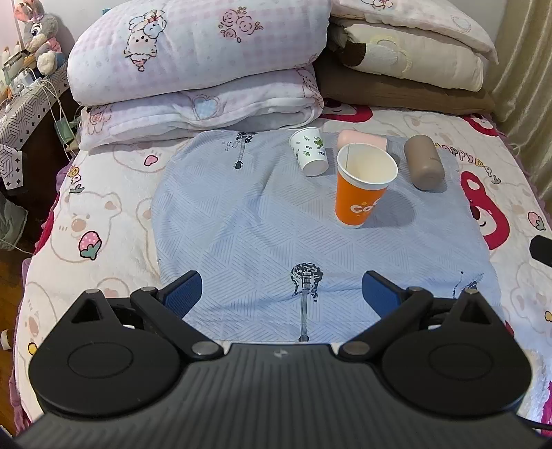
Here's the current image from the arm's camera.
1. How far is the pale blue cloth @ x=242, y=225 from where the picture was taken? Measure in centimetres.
45.4 cm
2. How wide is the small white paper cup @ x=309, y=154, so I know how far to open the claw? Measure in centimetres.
5.9 cm
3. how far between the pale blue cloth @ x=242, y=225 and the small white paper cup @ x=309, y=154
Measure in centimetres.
18.4 cm
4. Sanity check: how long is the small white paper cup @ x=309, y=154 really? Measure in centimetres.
10.1 cm
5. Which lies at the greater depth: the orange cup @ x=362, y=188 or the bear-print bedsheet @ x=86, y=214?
the bear-print bedsheet
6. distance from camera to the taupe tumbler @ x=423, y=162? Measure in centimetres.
45.5 cm
